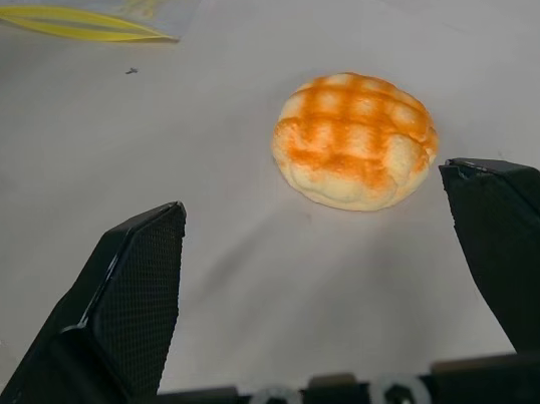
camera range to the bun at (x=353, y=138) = 204 mm
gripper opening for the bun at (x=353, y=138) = 86 mm
